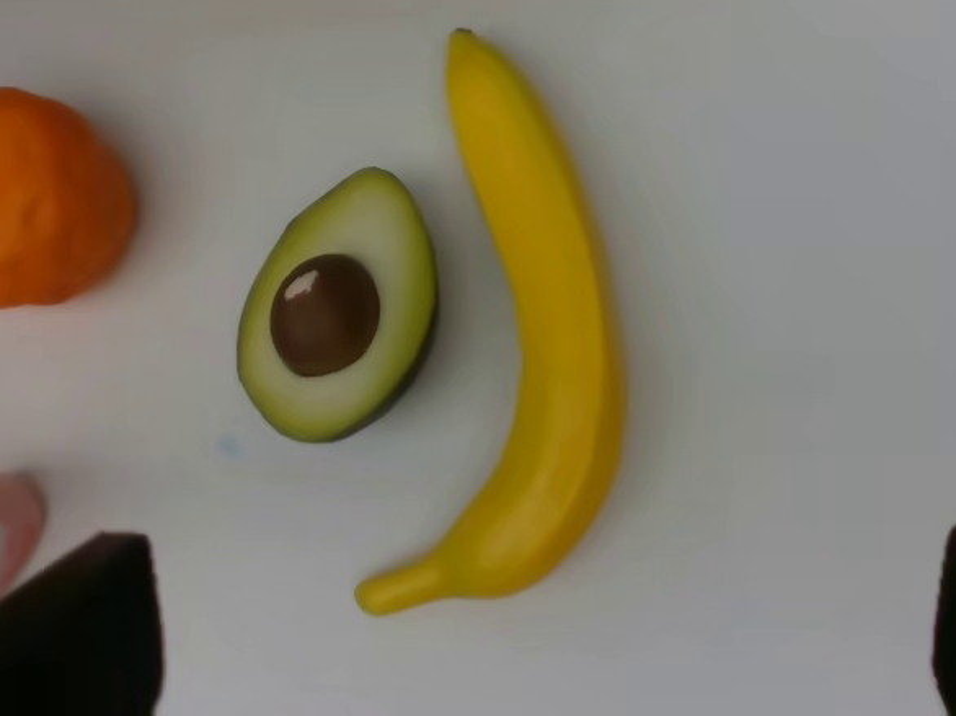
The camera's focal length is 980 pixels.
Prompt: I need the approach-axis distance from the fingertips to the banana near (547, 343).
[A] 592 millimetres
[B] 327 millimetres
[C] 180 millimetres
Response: [C]

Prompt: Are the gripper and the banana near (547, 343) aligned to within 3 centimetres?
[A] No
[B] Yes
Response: [A]

